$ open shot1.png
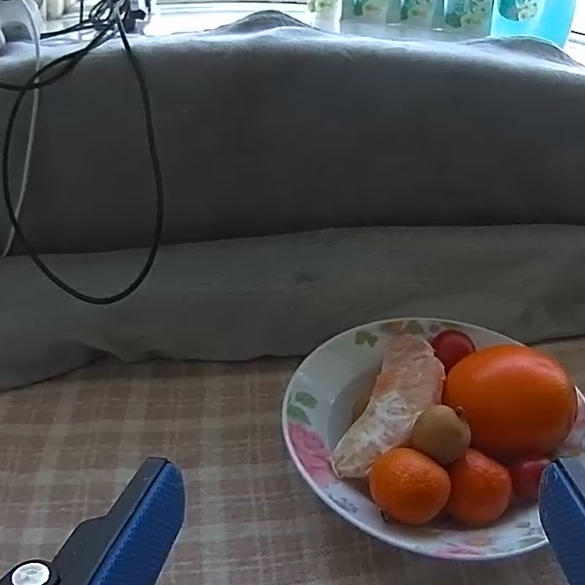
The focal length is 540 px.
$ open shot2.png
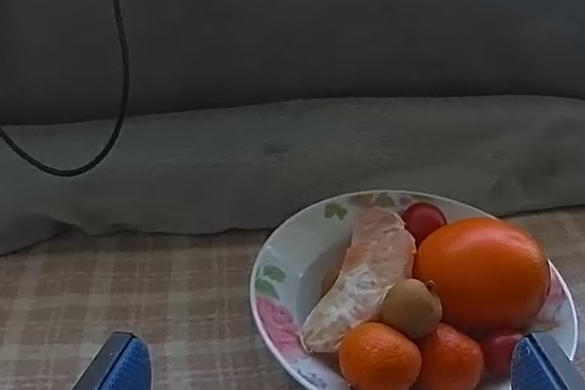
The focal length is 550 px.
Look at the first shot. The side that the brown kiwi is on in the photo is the right.
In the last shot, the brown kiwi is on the right.
